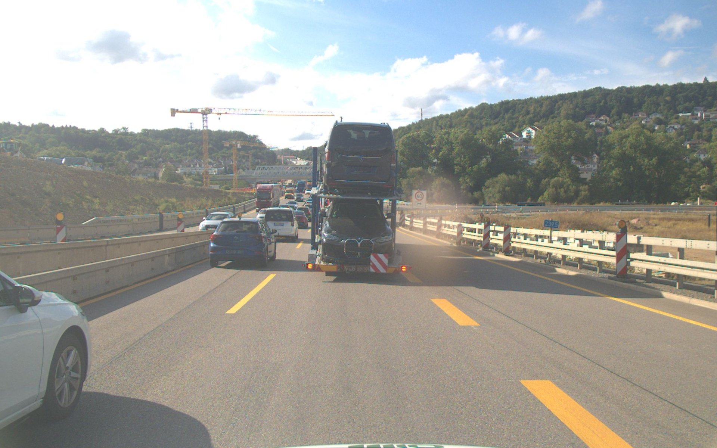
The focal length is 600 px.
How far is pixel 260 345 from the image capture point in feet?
23.8

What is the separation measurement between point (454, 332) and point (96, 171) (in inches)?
2523

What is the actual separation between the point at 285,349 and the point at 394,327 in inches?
78.0

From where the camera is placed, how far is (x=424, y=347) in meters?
7.38

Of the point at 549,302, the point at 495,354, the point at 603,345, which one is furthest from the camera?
the point at 549,302

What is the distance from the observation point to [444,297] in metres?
11.9

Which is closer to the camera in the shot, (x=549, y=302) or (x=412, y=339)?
(x=412, y=339)

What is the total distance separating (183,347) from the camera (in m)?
7.12

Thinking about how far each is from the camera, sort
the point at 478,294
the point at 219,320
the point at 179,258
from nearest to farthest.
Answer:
1. the point at 219,320
2. the point at 478,294
3. the point at 179,258

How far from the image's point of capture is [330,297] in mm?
11554

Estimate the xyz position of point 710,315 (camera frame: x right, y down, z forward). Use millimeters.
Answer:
(5780, 1519, 10064)

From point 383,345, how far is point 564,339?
8.02 feet

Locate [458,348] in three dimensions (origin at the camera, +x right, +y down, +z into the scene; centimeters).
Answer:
(114, 148, 730)

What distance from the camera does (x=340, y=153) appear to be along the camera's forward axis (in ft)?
49.0

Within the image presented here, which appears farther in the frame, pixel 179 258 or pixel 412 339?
pixel 179 258

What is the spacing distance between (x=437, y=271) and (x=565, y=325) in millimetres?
8557

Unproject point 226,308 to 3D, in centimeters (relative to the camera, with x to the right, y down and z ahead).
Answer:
(-236, 143, 1029)

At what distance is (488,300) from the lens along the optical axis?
11.5m

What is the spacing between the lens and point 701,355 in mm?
7036

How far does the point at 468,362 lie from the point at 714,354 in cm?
303

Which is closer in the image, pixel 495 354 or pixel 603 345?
pixel 495 354

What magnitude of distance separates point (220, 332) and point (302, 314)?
6.40 ft

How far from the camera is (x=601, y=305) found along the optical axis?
1109cm
